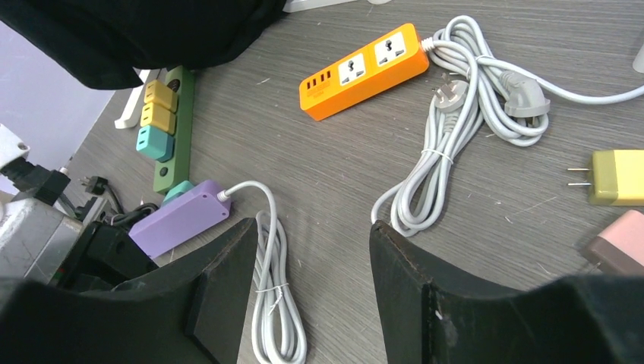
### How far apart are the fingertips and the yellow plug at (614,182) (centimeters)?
24.8 centimeters

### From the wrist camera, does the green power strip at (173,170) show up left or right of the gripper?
Left

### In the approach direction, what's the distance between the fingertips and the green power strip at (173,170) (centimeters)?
25.8 centimeters

